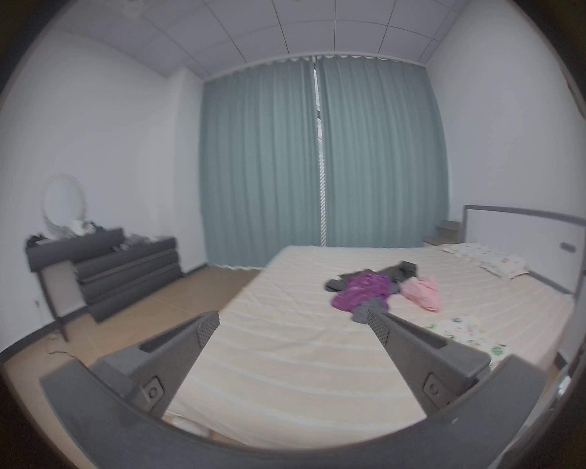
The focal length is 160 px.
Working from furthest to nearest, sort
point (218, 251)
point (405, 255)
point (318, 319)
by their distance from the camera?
point (218, 251)
point (405, 255)
point (318, 319)

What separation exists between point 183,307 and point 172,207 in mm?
1161

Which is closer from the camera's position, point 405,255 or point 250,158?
point 405,255

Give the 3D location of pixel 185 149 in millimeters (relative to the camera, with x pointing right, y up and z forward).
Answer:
(-1382, 1102, 1654)

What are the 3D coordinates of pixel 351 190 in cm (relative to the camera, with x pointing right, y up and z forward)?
(66.1, 49.3, 165.3)

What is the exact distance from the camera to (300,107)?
61.48 inches

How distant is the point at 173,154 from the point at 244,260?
1621 millimetres

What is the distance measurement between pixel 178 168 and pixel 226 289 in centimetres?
157.9

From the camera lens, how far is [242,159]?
1.81 m

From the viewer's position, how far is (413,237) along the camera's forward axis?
161.6 cm

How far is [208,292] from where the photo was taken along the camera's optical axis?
1485mm

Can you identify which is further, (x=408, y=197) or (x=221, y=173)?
(x=221, y=173)

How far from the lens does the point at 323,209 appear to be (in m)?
1.74

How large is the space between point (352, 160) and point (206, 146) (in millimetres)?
1926

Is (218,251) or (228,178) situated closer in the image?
(228,178)

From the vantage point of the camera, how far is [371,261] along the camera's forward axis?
42.74 inches

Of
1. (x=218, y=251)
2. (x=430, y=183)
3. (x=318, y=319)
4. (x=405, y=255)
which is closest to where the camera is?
(x=318, y=319)

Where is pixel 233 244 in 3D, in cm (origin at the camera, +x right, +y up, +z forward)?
(-78.2, -12.9, 202.4)

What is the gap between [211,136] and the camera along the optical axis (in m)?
1.82

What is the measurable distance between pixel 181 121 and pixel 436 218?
11.312 ft

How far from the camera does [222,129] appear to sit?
178.1 centimetres

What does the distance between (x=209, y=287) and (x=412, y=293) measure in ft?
5.91

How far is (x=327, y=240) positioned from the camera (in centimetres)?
179.5
